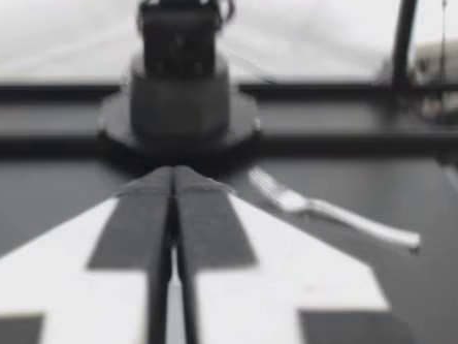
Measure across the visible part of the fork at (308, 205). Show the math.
True span ≈ 18.4 cm
Edges: (250, 181), (416, 249)
Span in the image = √((416 - 250)² + (249 - 181)²) = 179 px
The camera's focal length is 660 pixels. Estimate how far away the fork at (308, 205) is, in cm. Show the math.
Depth = focal length · true span / span in the image = 660 · 18.4 / 179 = 67.8 cm
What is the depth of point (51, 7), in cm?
102.2
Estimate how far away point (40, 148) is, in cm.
78.4
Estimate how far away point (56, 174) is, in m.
0.737
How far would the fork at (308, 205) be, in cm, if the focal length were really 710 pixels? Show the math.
Depth = focal length · true span / span in the image = 710 · 18.4 / 179 = 73.0 cm
